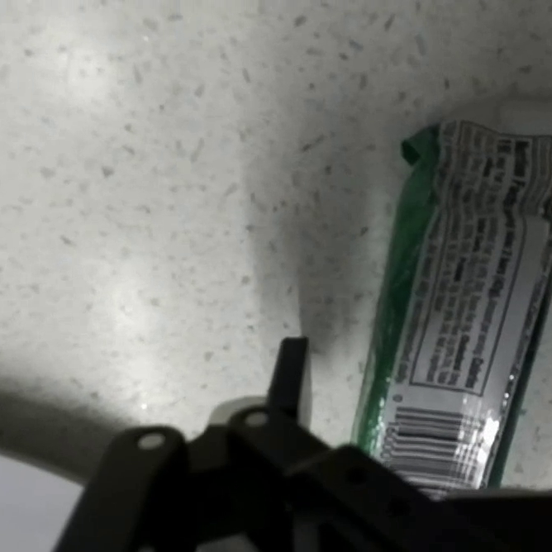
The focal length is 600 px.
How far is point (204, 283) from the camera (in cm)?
16.4
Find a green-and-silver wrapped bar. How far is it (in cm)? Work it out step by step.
Pixel: (460, 306)
Opposite edges: (388, 258), (544, 315)
Span in the image = √((544 − 388)² + (315 − 258)²) = 166 px
True span ≈ 4.1 cm
Distance = focal length × true span / span in the image = 600 × 4.1 / 166 = 14.8 cm
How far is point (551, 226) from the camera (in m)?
0.145
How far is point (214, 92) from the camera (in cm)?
15.1
